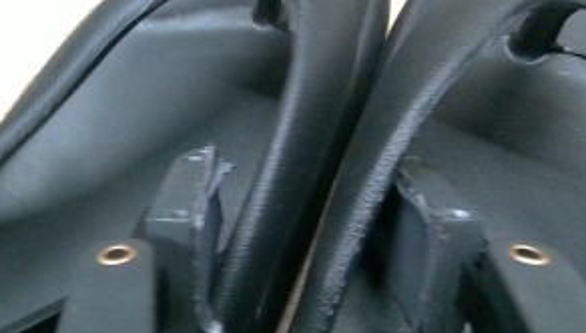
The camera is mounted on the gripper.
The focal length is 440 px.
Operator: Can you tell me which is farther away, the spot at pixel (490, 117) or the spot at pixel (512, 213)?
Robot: The spot at pixel (490, 117).
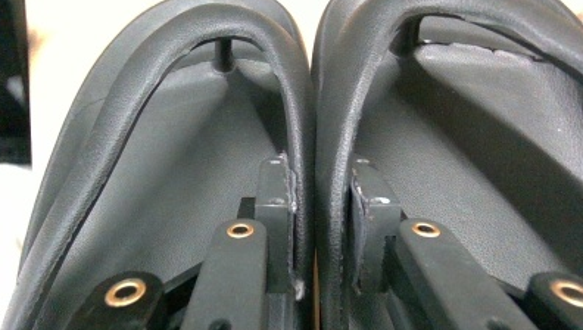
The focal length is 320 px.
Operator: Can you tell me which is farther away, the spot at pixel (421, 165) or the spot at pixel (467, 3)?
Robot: The spot at pixel (421, 165).
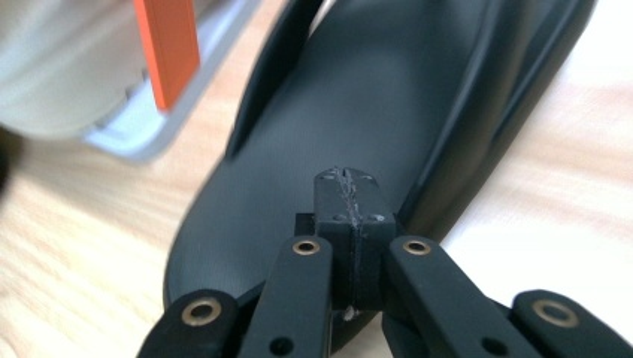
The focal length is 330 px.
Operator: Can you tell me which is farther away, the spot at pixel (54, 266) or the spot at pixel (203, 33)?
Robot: The spot at pixel (203, 33).
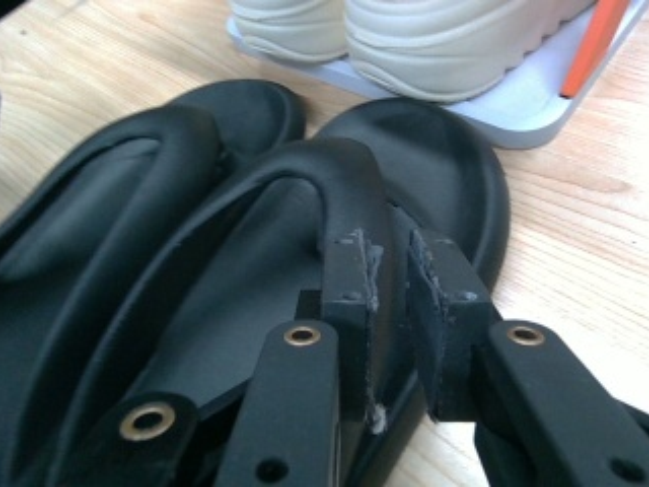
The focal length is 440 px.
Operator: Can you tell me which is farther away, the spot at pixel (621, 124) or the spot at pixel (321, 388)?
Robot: The spot at pixel (621, 124).
